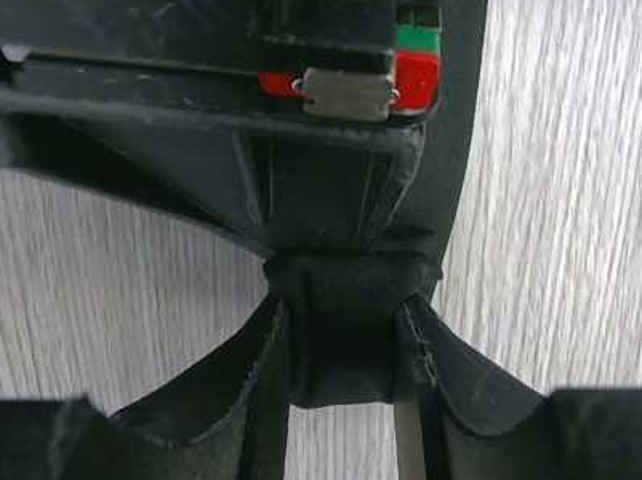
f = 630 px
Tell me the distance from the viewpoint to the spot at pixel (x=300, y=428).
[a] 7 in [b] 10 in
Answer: a
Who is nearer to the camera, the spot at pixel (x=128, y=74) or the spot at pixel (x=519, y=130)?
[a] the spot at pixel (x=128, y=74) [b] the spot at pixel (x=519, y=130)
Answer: a
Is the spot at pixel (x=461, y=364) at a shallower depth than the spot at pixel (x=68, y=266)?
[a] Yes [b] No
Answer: a
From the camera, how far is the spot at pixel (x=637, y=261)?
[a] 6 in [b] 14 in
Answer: a
